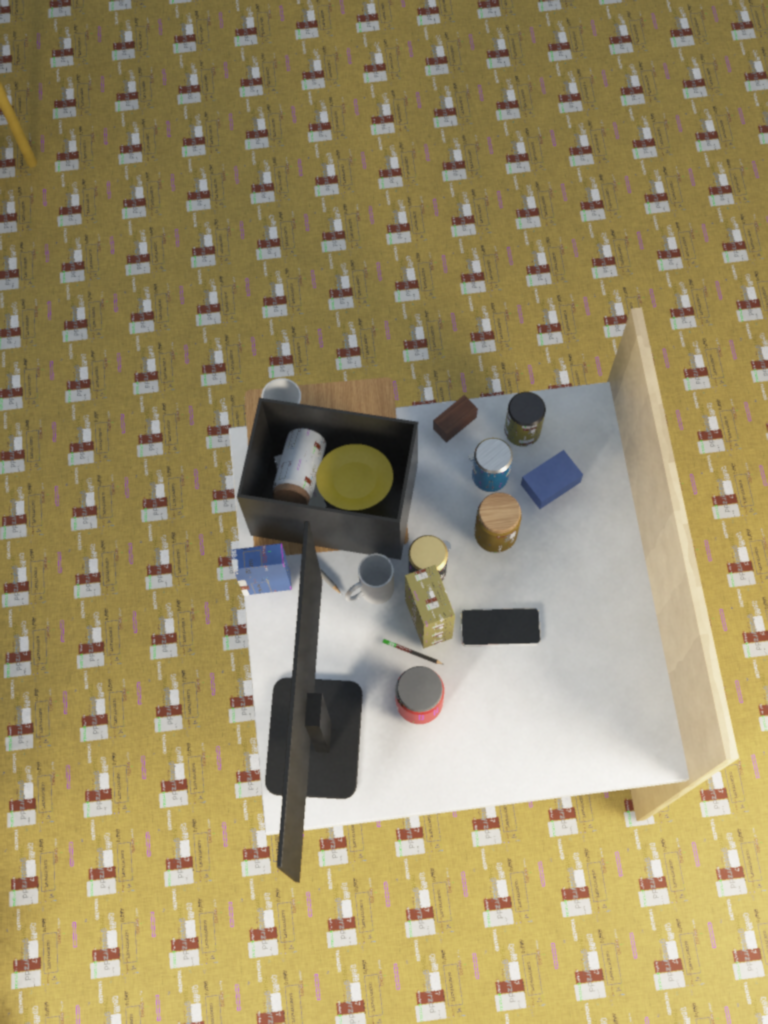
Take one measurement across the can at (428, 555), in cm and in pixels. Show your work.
Real size ≈ 7.3 cm
Endpoints: (408, 551), (446, 559)
Size in pixels = √((446 − 408)² + (559 − 551)²) = 39 px
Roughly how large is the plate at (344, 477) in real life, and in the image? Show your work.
Real size ≈ 14.3 cm
Endpoints: (316, 477), (392, 477)
Size in pixels = 392 − 316 = 76 px
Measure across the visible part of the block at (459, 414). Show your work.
Real size ≈ 9.2 cm
Endpoints: (437, 433), (472, 404)
Size in pixels = √((472 − 437)² + (433 − 404)²) = 45 px
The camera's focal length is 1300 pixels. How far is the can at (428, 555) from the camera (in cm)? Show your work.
Distance from the camera = focal length × real size ÷ size in pixels = 1300 × 7.3 ÷ 39 = 243.3 cm
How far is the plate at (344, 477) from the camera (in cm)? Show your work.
Distance from the camera = focal length × real size ÷ size in pixels = 1300 × 14.3 ÷ 76 = 244.6 cm
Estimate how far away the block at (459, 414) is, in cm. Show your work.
Distance from the camera = focal length × real size ÷ size in pixels = 1300 × 9.2 ÷ 45 = 265.8 cm
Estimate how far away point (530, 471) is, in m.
2.540
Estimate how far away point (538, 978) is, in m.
2.836
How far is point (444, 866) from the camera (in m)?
2.919
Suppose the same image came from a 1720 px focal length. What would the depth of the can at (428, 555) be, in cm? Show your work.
Distance from the camera = focal length × real size ÷ size in pixels = 1720 × 7.3 ÷ 39 = 321.9 cm
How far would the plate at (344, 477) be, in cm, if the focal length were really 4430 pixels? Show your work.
Distance from the camera = focal length × real size ÷ size in pixels = 4430 × 14.3 ÷ 76 = 833.5 cm
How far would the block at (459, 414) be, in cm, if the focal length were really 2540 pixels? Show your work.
Distance from the camera = focal length × real size ÷ size in pixels = 2540 × 9.2 ÷ 45 = 519.3 cm
